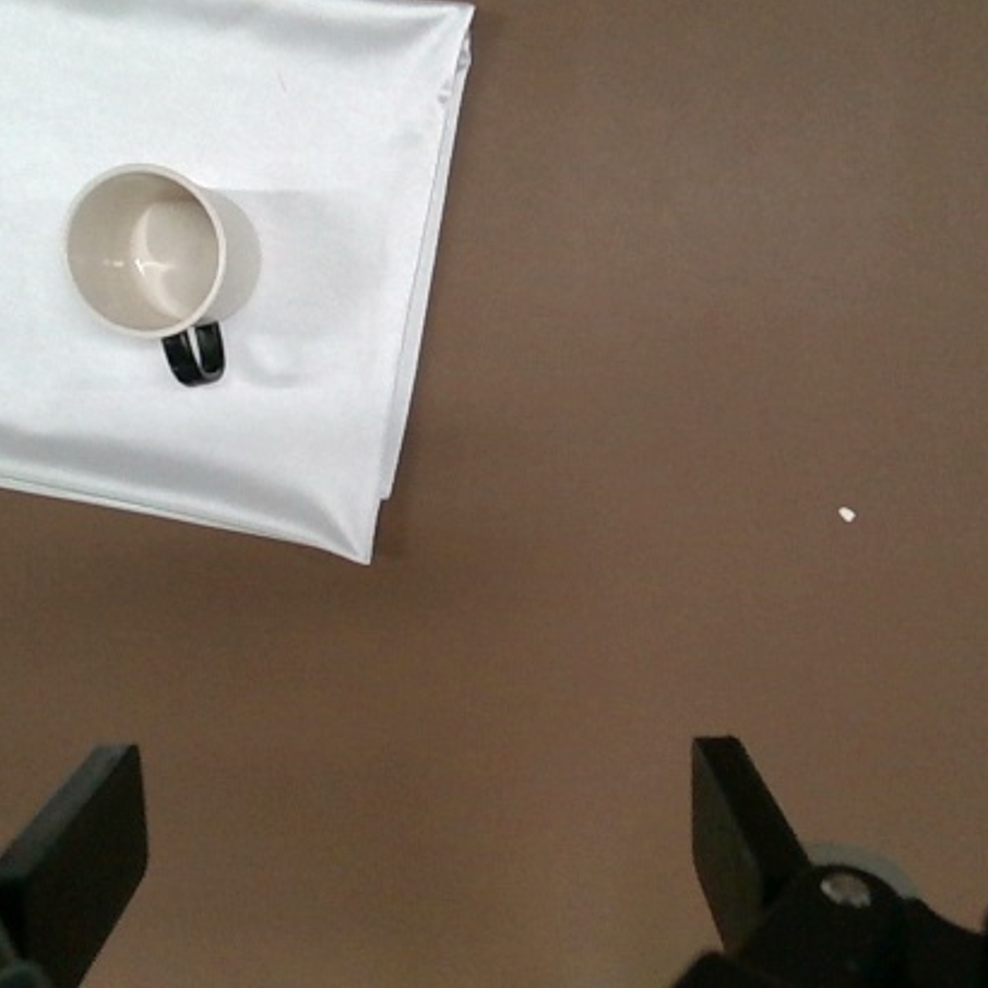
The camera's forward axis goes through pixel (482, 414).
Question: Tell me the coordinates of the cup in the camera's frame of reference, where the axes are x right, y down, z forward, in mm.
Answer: (-202, -101, 592)

